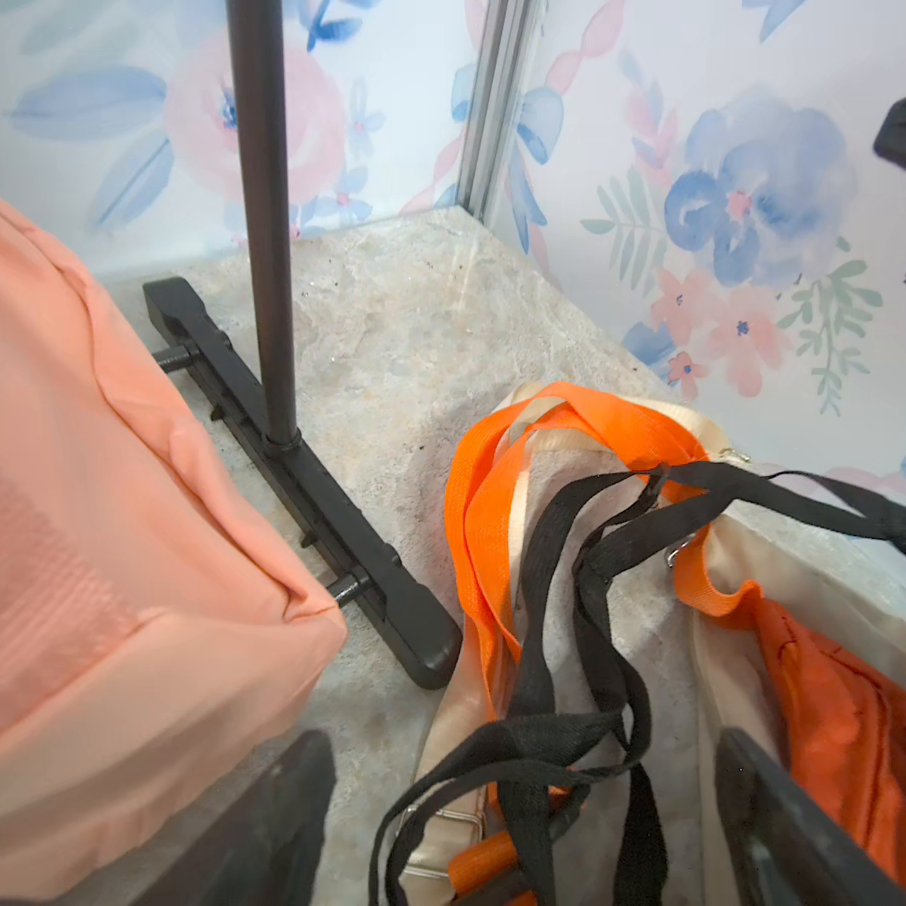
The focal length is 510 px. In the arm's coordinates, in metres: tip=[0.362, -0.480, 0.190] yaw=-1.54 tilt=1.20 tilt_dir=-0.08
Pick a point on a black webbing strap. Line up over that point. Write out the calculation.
Black webbing strap: at (597, 565)
Spot straight below the gripper: (418, 851)
Error right in the image ~ 0.093 m
Error up in the image ~ 0.139 m
Image right, in the arm's axes = (cos(yaw), sin(yaw)) = (cos(-1.54), sin(-1.54)) = (0.031, -1.000)
Image up, in the arm's axes = (-sin(yaw), cos(yaw)) = (1.000, 0.031)
Move = error right * image right + error up * image up = 0.093 * (0.031, -1.000) + 0.139 * (1.000, 0.031) = (0.142, -0.089) m
Target = tip + move = (0.362, -0.480) + (0.142, -0.089) = (0.504, -0.569) m
Distance to move = sqrt(0.142**2 + (-0.089)**2) = 0.168 m
Lined up to begin with (within 0.02 m)? 0.168 >= 0.02, so no
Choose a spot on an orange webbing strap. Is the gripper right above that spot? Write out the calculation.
Orange webbing strap: at (478, 510)
Spot straight below the gripper: (418, 851)
Error right in the image ~ 0.012 m
Error up in the image ~ 0.153 m
Image right, in the arm's axes = (cos(yaw), sin(yaw)) = (cos(-1.54), sin(-1.54)) = (0.031, -1.000)
Image up, in the arm's axes = (-sin(yaw), cos(yaw)) = (1.000, 0.031)
Move = error right * image right + error up * image up = 0.012 * (0.031, -1.000) + 0.153 * (1.000, 0.031) = (0.153, -0.007) m
Target = tip + move = (0.362, -0.480) + (0.153, -0.007) = (0.515, -0.487) m
Distance to move = sqrt(0.153**2 + (-0.007)**2) = 0.153 m
Lined up (within 0.02 m)? 0.153 >= 0.02, so no
